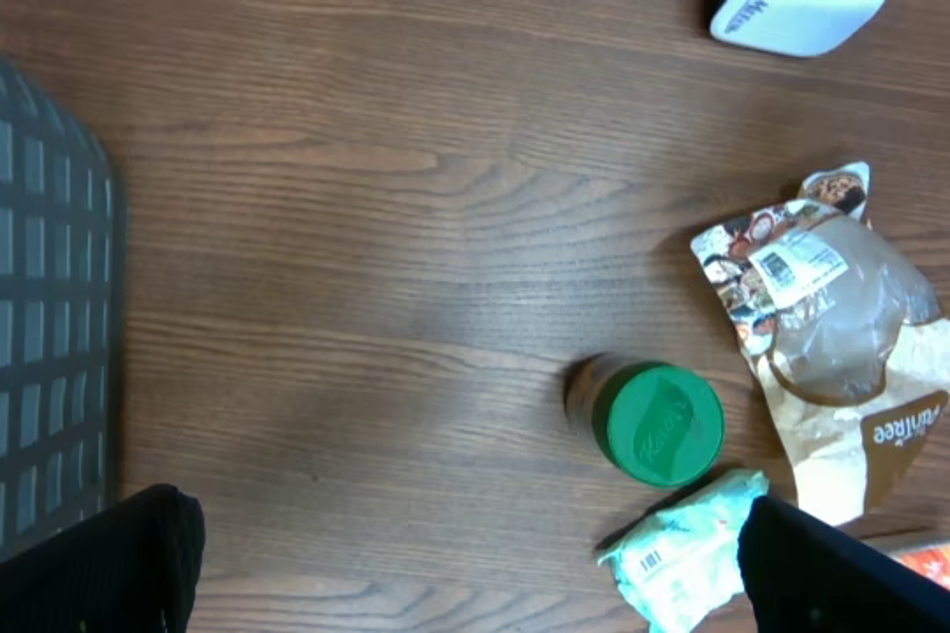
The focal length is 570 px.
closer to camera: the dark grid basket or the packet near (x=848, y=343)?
the dark grid basket
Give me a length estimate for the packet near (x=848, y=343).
18.5 centimeters
